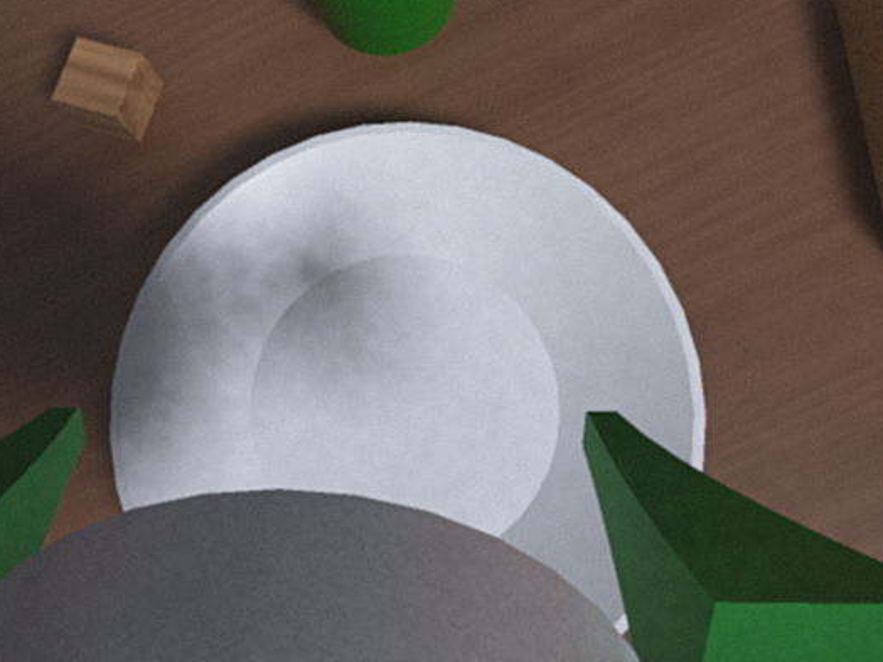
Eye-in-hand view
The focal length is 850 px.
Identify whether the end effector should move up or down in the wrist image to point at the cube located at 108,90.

Up.

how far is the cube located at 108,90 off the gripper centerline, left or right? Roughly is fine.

Left by 80 millimeters.

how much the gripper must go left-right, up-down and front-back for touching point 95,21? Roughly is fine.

Left by 95 millimeters, up by 48 millimeters and forward by 179 millimeters.

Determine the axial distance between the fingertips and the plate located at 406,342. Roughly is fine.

97 millimeters.

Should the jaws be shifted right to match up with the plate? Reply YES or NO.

YES.

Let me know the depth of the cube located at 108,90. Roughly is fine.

273 millimeters.

